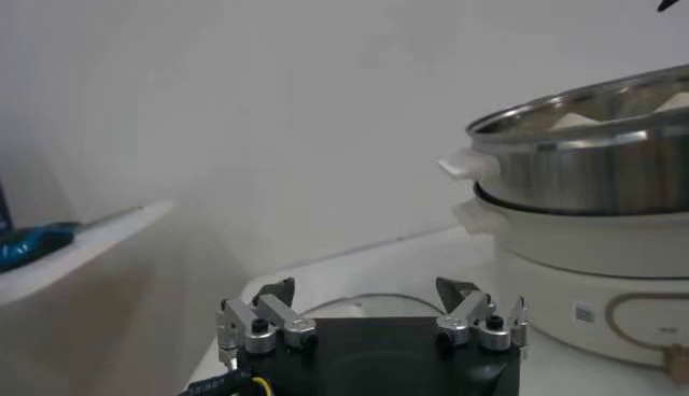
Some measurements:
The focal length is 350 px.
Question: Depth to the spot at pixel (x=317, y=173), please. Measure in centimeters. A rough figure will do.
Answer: 69 cm

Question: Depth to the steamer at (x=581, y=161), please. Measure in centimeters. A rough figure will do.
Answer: 26 cm

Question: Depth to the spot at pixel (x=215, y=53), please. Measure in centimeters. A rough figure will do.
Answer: 63 cm

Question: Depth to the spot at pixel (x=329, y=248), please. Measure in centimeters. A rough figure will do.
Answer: 73 cm

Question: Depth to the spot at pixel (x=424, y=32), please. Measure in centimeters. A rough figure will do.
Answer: 62 cm

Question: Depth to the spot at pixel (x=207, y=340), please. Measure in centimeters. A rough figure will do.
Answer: 78 cm

